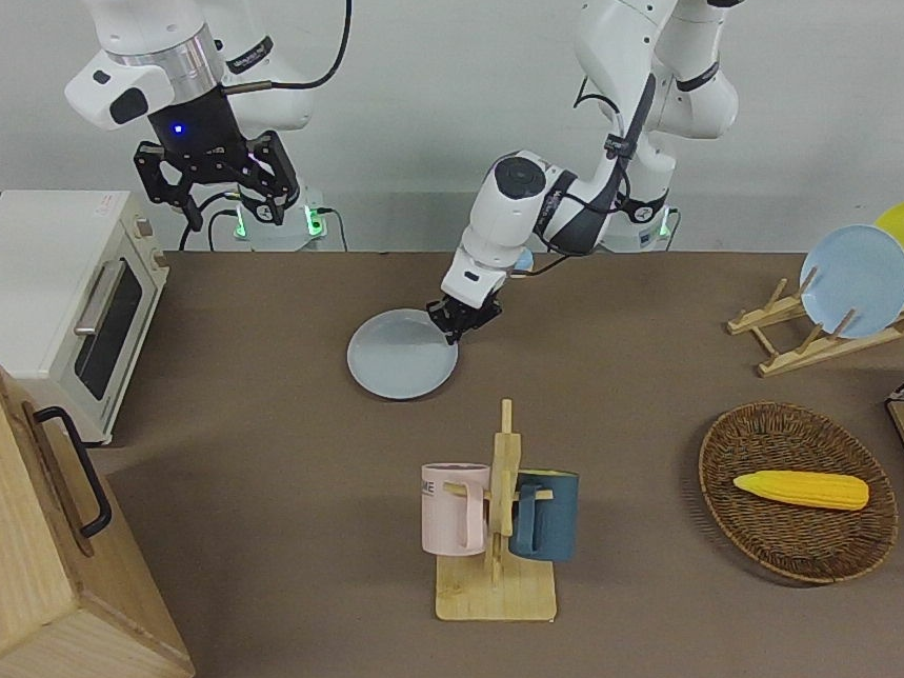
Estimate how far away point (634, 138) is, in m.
0.868
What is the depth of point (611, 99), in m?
0.860
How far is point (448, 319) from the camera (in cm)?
107.2
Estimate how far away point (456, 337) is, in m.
1.094
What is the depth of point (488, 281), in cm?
91.4
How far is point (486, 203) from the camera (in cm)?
84.3
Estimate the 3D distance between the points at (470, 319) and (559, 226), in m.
0.223
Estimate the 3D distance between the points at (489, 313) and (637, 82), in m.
0.401
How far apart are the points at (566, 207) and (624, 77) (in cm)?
17.9
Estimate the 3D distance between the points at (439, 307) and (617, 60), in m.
0.425
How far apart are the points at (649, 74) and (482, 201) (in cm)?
27.9
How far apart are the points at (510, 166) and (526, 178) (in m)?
0.026
